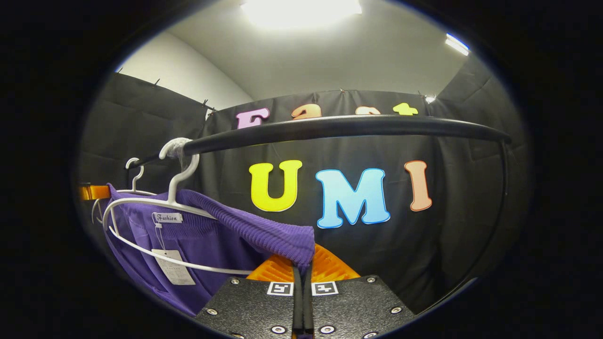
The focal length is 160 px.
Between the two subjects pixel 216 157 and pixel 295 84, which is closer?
pixel 216 157

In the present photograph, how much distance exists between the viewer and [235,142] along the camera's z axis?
124 mm

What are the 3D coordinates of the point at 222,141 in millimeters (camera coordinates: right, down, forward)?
(-75, -34, 125)

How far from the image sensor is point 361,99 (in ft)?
2.911

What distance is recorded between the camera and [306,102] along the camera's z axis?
0.967m

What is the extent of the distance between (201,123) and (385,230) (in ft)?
5.557

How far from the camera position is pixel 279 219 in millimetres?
708

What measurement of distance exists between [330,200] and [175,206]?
642 millimetres

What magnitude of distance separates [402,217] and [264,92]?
2.752m

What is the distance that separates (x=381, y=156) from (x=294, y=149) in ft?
1.602

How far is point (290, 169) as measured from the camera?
798mm

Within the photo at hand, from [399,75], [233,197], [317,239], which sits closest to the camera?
[317,239]

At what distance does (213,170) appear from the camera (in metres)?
0.924

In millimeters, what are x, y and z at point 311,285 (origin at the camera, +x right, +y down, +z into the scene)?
(5, 73, 63)

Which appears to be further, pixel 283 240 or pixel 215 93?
pixel 215 93

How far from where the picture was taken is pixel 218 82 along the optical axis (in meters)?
1.620

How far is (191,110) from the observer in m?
0.995

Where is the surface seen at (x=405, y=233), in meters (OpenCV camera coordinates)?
(0.521, 0.345, 0.572)

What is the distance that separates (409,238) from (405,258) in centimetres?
13.0

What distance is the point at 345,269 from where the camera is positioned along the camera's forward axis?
0.081 m

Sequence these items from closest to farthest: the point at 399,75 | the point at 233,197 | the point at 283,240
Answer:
1. the point at 283,240
2. the point at 233,197
3. the point at 399,75

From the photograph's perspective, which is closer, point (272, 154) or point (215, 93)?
point (272, 154)

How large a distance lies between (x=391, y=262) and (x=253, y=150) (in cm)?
108.9
